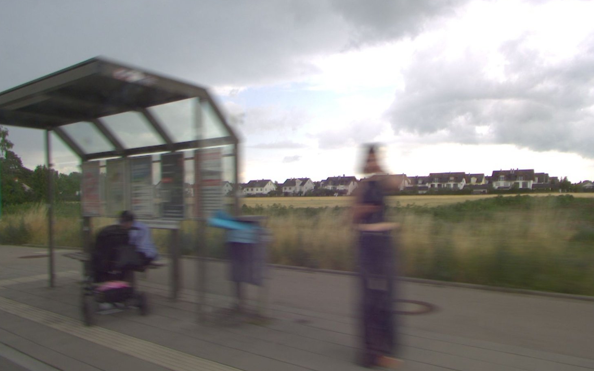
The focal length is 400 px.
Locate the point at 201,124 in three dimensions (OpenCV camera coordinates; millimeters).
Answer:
(-1031, -628, 4476)

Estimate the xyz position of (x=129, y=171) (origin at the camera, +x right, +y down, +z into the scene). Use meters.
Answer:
(-2.54, -0.19, 6.38)

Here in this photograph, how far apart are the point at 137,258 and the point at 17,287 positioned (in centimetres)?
346

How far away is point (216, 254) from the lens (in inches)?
375

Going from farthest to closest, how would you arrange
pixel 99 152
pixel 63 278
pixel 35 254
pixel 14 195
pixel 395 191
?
1. pixel 14 195
2. pixel 35 254
3. pixel 63 278
4. pixel 99 152
5. pixel 395 191

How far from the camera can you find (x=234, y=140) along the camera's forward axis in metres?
4.91

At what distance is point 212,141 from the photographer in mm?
5265

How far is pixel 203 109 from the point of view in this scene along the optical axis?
14.9 feet

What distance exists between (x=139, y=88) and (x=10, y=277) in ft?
17.7

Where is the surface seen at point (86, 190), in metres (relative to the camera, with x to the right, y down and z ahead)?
(-3.52, 0.10, 7.06)

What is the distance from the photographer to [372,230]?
3182 mm

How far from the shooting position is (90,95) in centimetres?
480

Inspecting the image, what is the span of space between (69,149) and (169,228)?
9.04 ft

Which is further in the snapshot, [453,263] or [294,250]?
[294,250]

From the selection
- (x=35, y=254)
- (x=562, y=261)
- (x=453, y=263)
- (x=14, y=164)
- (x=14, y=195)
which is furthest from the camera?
(x=14, y=164)

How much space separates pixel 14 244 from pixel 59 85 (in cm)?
1537

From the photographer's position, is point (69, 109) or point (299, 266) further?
point (299, 266)

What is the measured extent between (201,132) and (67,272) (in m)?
5.39

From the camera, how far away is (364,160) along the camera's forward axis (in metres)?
3.25

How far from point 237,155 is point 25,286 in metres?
4.52

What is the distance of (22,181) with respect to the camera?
6837cm

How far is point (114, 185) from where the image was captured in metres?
6.48

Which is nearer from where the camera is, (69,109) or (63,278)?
(69,109)
